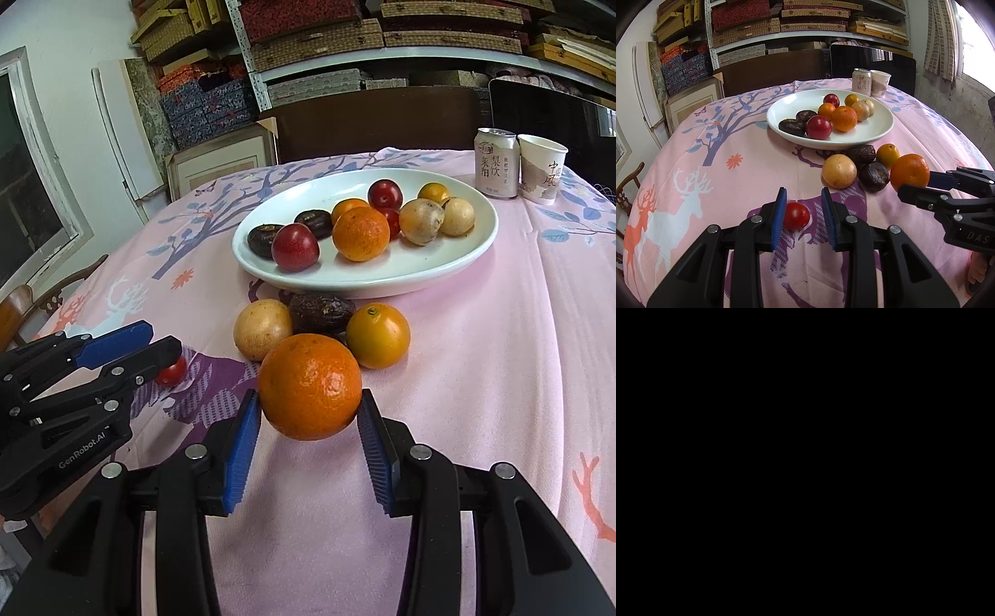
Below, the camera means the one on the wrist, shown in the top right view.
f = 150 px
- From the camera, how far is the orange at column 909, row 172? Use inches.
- About 4 inches from the camera.
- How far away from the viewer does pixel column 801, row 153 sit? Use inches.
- Roughly 9 inches from the viewpoint.
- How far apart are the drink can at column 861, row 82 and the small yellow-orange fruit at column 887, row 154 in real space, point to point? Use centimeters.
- Looks like 31 centimeters.
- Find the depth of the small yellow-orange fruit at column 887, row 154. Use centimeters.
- 17 centimeters or so.
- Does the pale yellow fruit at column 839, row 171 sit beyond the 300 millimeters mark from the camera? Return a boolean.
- false
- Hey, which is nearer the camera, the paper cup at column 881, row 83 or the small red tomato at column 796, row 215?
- The small red tomato is nearer the lens.
